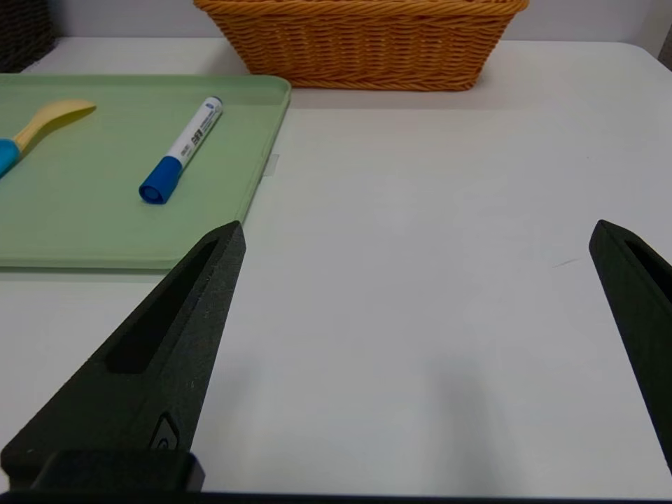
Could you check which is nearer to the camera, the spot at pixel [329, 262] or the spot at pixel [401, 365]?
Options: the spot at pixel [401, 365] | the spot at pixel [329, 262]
the spot at pixel [401, 365]
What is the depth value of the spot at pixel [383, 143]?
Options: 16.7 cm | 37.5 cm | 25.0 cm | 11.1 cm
37.5 cm
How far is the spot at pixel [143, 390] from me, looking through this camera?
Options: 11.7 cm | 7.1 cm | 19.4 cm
7.1 cm
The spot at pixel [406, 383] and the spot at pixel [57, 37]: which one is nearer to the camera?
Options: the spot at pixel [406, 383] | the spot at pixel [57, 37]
the spot at pixel [406, 383]
